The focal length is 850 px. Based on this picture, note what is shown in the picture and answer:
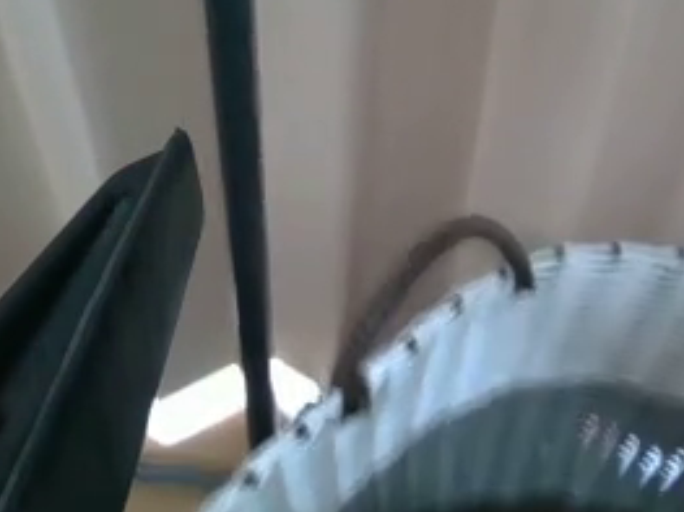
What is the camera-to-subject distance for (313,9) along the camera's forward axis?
1.867 ft

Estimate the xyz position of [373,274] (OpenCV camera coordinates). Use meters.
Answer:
(0.031, 0.016, 0.784)

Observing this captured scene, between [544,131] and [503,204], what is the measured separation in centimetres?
8.7

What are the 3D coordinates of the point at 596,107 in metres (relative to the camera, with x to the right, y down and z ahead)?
(0.196, -0.114, 0.624)

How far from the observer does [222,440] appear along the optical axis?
0.871 metres

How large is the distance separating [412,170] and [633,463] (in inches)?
11.75

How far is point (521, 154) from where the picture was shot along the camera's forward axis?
0.657 meters

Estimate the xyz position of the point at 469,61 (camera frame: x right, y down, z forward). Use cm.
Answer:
(9.2, -14.0, 59.1)

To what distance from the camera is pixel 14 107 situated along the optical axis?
25.79 inches

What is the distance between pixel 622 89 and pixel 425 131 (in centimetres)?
15.4

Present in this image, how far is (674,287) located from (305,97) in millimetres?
302

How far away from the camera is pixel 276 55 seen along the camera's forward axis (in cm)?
60.3

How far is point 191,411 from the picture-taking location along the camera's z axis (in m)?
0.890

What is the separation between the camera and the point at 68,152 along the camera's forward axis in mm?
689

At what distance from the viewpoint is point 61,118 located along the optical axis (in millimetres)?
662

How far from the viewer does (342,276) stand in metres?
0.786

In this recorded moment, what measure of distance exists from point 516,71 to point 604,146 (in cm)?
11.3
